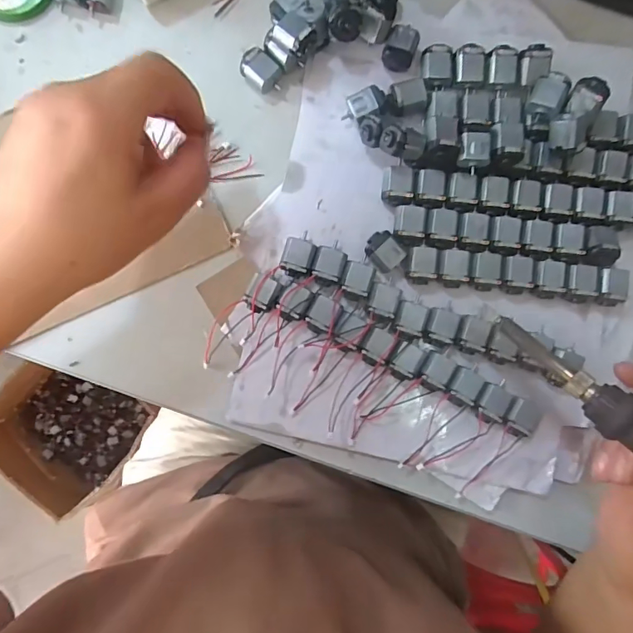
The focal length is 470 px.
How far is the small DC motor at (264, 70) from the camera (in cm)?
29.6
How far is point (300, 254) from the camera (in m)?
0.285
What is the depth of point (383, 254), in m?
0.283
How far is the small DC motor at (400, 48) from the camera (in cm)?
29.2
